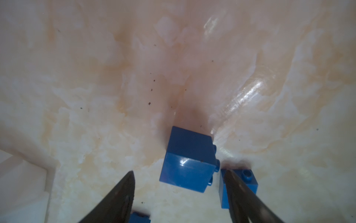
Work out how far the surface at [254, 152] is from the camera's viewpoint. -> That's 12.1 centimeters.
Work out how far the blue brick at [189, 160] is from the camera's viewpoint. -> That's 9.2 centimeters.
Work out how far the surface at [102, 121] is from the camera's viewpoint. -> That's 12.4 centimeters.
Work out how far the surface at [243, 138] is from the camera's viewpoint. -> That's 11.6 centimeters.
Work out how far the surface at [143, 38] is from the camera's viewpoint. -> That's 9.1 centimeters.
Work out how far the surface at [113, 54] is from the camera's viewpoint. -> That's 9.8 centimeters.
